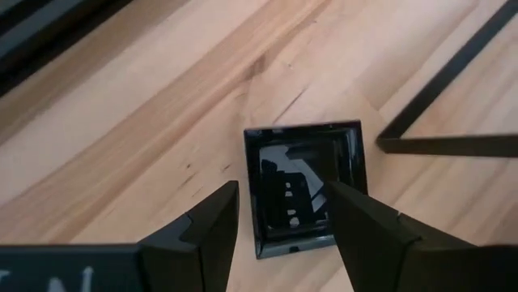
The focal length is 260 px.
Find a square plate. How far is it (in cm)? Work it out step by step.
Pixel: (304, 155)
Opposite edges: (302, 125), (314, 247)
Apparent size = √((314 − 302)² + (247 − 125)²) = 123 px
Physical size ≈ 6.3 cm
Distance = focal length × physical size ÷ apparent size = 260 × 6.3 ÷ 123 = 13.3 cm
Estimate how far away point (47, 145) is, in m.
0.122
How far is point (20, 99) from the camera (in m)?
0.120
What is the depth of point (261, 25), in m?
0.145
